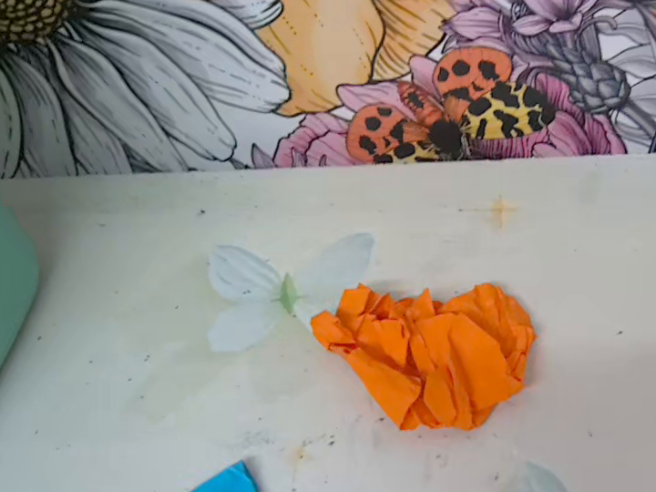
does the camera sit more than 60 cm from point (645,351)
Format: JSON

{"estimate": false}

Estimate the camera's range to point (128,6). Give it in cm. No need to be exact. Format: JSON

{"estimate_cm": 44}

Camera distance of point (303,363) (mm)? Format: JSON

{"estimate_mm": 358}

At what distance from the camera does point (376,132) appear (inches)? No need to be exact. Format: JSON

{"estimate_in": 19}

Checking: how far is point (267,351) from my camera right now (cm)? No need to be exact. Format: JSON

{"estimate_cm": 37}

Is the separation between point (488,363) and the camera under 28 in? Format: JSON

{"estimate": true}

